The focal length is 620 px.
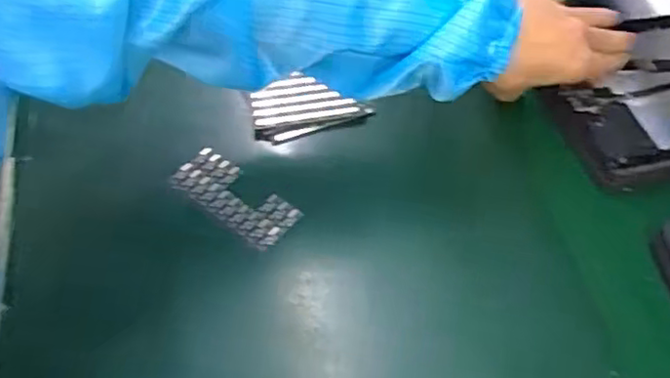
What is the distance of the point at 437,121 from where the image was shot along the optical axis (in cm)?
49.5

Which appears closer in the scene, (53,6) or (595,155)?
(53,6)

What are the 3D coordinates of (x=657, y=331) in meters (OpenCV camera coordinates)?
(0.219, 0.097, 0.407)

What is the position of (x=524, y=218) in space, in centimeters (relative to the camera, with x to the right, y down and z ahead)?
(14.1, 2.3, 45.6)

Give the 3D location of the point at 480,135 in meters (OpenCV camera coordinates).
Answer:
(0.114, -0.040, 0.486)

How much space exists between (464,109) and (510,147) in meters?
0.048

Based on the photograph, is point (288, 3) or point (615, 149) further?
point (615, 149)

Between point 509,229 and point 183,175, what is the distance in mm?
245

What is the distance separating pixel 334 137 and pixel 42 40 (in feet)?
0.821

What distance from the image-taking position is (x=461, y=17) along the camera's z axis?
39.3 centimetres

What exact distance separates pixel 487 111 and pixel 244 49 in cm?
20.9

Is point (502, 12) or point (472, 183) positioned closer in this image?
point (502, 12)

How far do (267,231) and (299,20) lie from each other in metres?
0.145

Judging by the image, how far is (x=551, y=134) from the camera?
477 mm

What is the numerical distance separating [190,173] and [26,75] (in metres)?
0.192

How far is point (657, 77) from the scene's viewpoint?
506 millimetres

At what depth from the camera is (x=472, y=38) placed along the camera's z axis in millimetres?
398

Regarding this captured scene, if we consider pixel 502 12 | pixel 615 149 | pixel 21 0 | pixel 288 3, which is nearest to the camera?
pixel 21 0

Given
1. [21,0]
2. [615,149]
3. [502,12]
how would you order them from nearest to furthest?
[21,0], [502,12], [615,149]

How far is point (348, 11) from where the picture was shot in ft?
1.252

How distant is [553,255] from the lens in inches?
17.37

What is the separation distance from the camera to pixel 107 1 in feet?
0.953

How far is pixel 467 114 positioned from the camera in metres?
0.493
